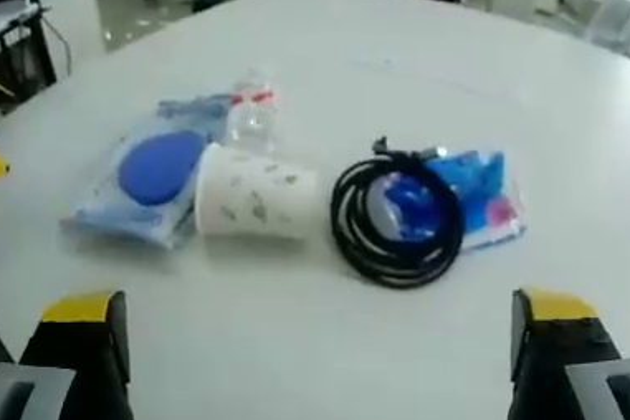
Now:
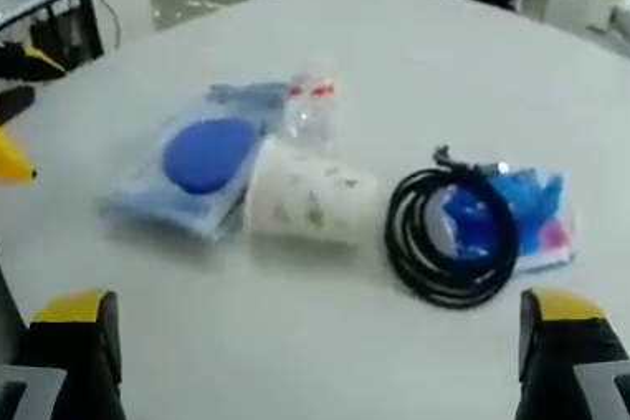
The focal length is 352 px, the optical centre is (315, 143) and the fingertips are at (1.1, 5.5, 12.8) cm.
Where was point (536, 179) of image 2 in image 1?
[479, 159]
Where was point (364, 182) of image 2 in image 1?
[304, 177]
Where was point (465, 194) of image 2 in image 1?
[407, 180]
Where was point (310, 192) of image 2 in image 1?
[251, 190]
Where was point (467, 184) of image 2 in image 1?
[408, 171]
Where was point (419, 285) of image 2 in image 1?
[368, 269]
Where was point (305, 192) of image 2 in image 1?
[247, 191]
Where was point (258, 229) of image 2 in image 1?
[208, 230]
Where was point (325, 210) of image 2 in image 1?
[268, 206]
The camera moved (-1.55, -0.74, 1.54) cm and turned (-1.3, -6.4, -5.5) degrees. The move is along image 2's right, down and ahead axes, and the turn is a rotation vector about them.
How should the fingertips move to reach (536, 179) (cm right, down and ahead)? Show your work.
In image 1: (479, 159)
Lens distortion: too large to triangulate
Depth by eye ≈ 28.4 cm
Right of the camera ≈ 20.9 cm
Down from the camera ≈ 3.4 cm
From the fingertips = (right, down, depth) − fingertips = (20.9, 3.4, 28.4) − (1.1, 5.5, 12.8) = (19.8, -2.1, 15.6) cm
Between the fingers? no
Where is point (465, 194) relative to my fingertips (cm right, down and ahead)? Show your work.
In image 1: (407, 180)
Lens distortion: too large to triangulate
Depth by eye ≈ 25.3 cm
Right of the camera ≈ 11.6 cm
Down from the camera ≈ 3.9 cm
From the fingertips = (right, down, depth) − fingertips = (11.6, 3.9, 25.3) − (1.1, 5.5, 12.8) = (10.5, -1.6, 12.5) cm
Between the fingers? no
